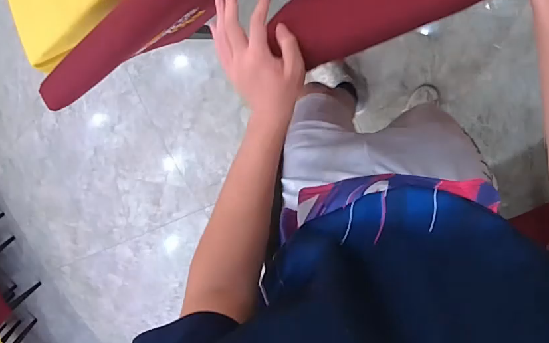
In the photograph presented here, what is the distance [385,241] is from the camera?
1.289 feet

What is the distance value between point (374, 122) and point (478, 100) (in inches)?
15.32

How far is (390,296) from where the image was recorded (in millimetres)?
292

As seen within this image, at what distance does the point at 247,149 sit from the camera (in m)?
0.48

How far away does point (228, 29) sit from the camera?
0.47 m

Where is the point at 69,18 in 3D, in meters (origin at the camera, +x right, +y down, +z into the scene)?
(-0.486, -0.319, 0.800)

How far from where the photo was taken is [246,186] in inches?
18.15

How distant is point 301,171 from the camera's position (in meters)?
0.65

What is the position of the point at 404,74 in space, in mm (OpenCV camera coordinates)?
(435, -327, 1303)

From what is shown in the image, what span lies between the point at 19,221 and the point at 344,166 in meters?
2.63

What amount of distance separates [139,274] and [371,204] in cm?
192.3

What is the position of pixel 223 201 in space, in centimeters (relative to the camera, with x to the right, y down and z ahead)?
(-6.0, 3.5, 47.2)

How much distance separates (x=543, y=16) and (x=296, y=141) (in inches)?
18.38

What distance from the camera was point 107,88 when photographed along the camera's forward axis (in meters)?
1.74

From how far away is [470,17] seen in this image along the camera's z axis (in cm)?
122.2

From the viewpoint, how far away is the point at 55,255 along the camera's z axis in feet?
7.84
